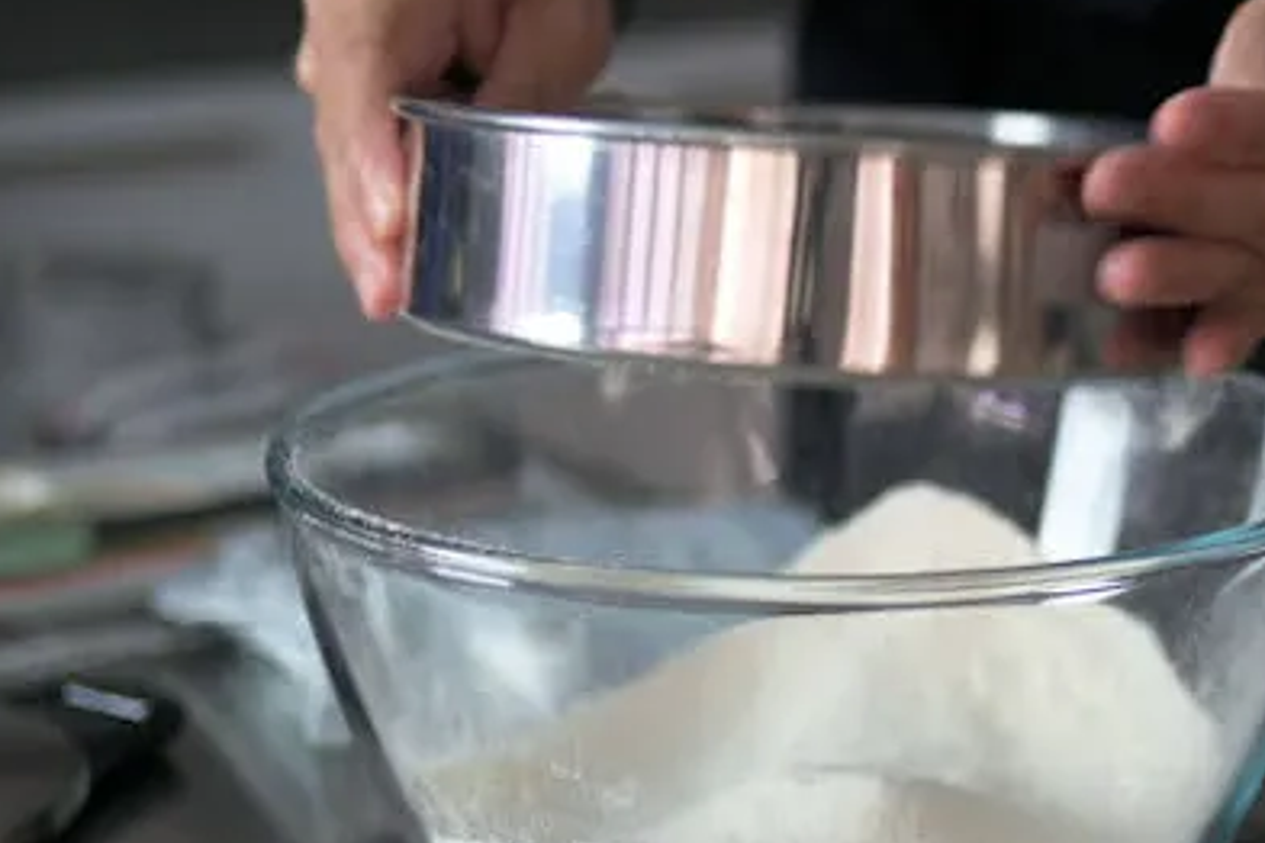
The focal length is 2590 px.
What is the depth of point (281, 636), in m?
0.77
